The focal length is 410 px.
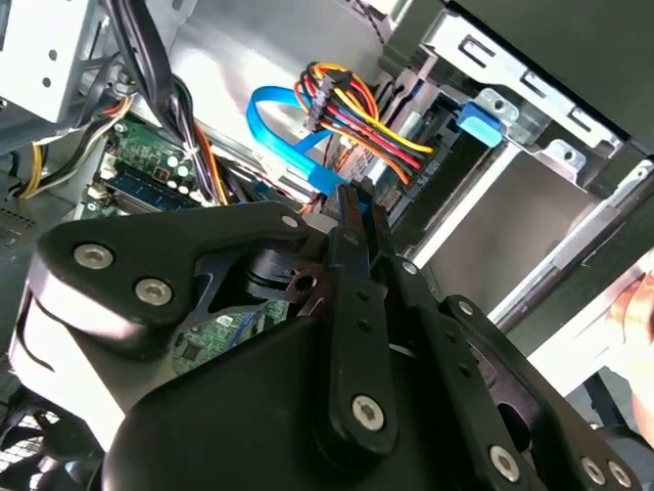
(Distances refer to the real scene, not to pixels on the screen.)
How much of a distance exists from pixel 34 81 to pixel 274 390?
14.0 cm

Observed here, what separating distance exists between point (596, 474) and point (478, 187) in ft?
0.36

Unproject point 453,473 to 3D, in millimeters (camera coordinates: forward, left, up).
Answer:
(68, -22, -39)

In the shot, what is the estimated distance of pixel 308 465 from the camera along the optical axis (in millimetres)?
62

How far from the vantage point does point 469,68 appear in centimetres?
13.1

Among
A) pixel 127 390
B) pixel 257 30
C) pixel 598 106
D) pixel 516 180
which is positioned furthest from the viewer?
pixel 257 30

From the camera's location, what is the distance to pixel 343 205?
0.15 m

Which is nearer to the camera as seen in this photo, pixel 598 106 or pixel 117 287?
pixel 117 287

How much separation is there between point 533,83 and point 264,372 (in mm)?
124

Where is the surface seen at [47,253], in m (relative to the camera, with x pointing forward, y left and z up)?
(0.070, 0.049, -0.002)

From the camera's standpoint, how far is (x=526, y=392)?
0.10 metres

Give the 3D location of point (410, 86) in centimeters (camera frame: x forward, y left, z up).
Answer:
(19.5, -4.1, 7.5)

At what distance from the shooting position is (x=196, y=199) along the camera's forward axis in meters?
0.30

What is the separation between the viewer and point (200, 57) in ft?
0.93

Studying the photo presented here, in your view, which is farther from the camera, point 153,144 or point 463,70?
point 153,144

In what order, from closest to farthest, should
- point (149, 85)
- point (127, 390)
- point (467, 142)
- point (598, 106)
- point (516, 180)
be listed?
point (127, 390), point (598, 106), point (467, 142), point (149, 85), point (516, 180)

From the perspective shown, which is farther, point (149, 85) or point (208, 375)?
point (149, 85)

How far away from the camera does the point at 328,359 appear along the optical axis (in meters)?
0.07

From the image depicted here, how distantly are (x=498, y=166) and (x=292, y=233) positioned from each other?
95mm

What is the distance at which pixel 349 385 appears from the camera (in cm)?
6.9

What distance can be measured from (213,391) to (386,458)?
0.097 ft

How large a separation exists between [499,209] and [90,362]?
0.24m

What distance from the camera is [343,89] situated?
15.7 cm
